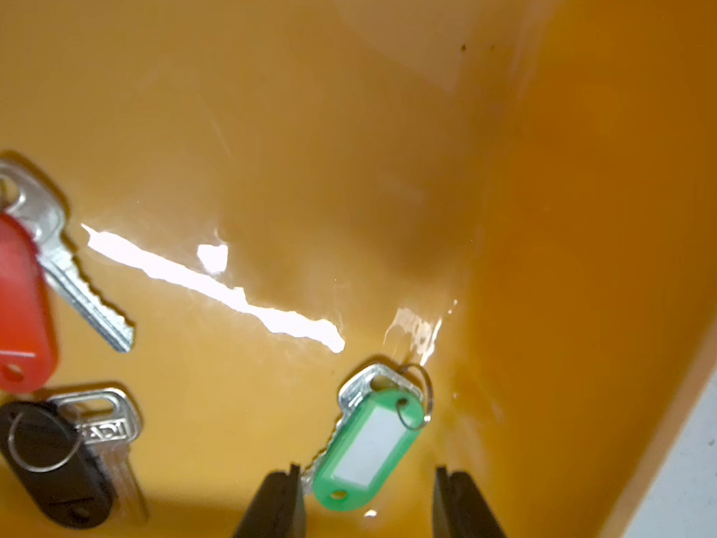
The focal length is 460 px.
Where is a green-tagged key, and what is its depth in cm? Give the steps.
Location: (383, 417)
Endpoints: (342, 416), (402, 458)
Size in the image = √((402 - 342)² + (458 - 416)²) = 73 px
Real size ≈ 2.5 cm
Distance from the camera = focal length · real size / size in the image = 460 · 2.5 / 73 = 15.8 cm
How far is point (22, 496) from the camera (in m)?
0.139
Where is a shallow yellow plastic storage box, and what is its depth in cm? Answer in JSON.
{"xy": [479, 72], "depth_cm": 11.4}
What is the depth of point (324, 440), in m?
0.150
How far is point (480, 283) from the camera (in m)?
0.132
